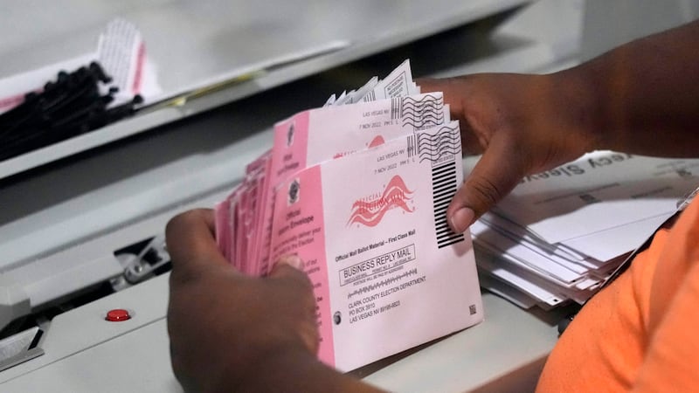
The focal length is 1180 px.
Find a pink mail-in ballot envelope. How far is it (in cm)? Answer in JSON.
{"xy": [382, 246], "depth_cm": 78.3}
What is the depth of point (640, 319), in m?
0.689
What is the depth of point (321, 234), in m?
0.751
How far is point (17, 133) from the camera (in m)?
0.983
